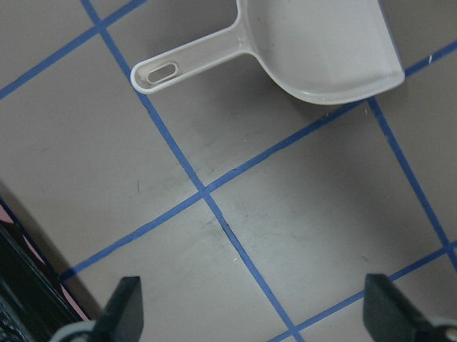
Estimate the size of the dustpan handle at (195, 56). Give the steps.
Real size ≈ 12.8 cm
Edges: (131, 83), (245, 36)
Size in pixels = √((245 − 131)² + (83 − 36)²) = 123 px
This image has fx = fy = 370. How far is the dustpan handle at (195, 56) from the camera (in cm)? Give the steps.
Distance from the camera = focal length × real size ÷ size in pixels = 370 × 12.8 ÷ 123 = 38.5 cm
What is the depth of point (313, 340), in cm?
52.6
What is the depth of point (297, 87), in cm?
45.2
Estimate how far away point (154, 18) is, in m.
0.44
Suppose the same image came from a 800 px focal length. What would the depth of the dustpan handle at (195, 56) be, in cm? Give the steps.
Distance from the camera = focal length × real size ÷ size in pixels = 800 × 12.8 ÷ 123 = 83.3 cm
